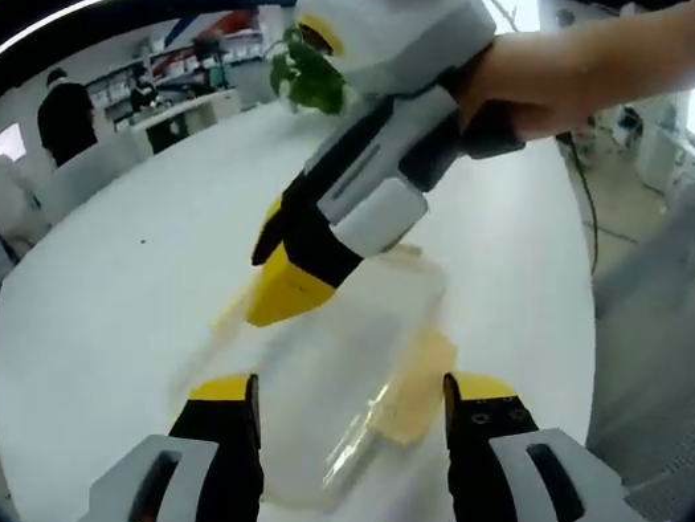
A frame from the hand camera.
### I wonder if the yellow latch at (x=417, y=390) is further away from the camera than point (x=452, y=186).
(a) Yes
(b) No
b

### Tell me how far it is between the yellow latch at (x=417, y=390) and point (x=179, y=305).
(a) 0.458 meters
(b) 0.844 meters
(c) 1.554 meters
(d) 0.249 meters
d

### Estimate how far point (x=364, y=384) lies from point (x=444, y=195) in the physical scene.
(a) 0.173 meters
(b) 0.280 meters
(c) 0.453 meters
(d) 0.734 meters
b

